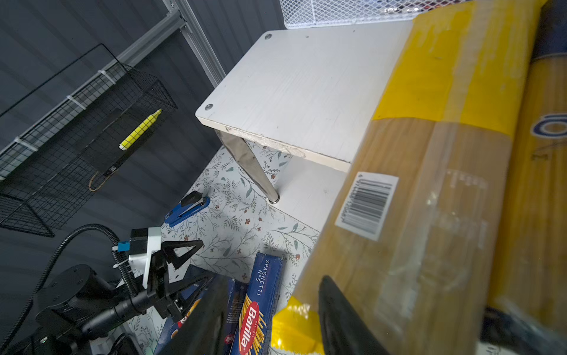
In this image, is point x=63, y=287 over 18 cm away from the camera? Yes.
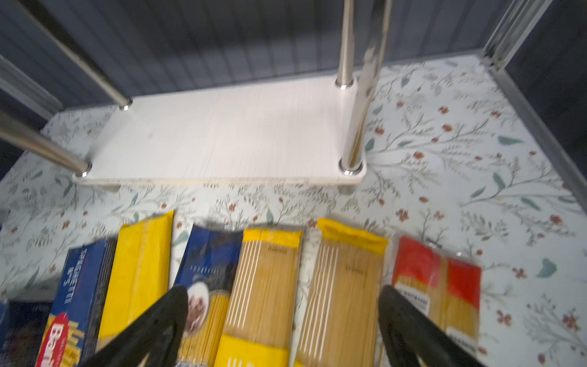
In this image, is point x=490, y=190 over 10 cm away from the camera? Yes.
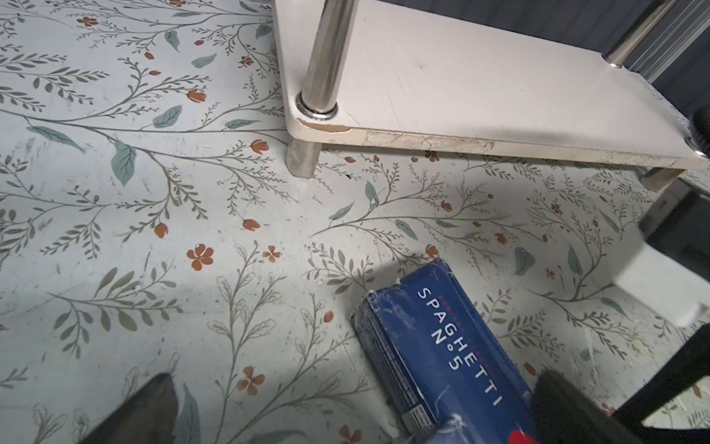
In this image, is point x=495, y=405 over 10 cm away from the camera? Yes.
